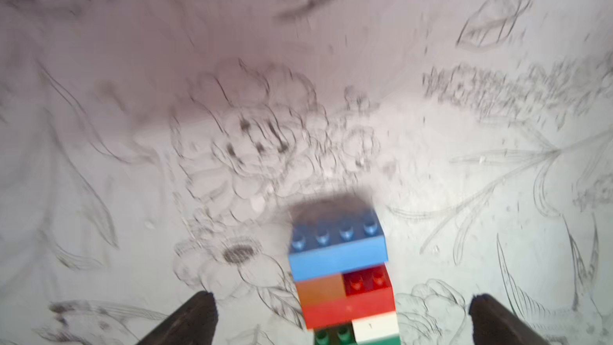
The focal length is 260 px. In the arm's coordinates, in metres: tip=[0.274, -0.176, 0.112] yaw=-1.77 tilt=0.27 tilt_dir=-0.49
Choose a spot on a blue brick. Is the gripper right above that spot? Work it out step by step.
Blue brick: at (340, 246)
Where the gripper would land: (334, 200)
Error right in the image ~ 0.001 m
Error up in the image ~ -0.017 m
Image right, in the arm's axes = (cos(yaw), sin(yaw)) = (cos(-1.77), sin(-1.77)) = (-0.198, -0.980)
Image up, in the arm's axes = (-sin(yaw), cos(yaw)) = (0.980, -0.198)
Move = error right * image right + error up * image up = 0.001 * (-0.198, -0.980) + (-0.017) * (0.980, -0.198) = (-0.017, 0.002) m
Target = tip + move = (0.274, -0.176) + (-0.017, 0.002) = (0.257, -0.174) m
Distance to move = sqrt((-0.017)**2 + 0.002**2) = 0.017 m
Lined up (within 0.02 m)? 0.017 < 0.02, so yes
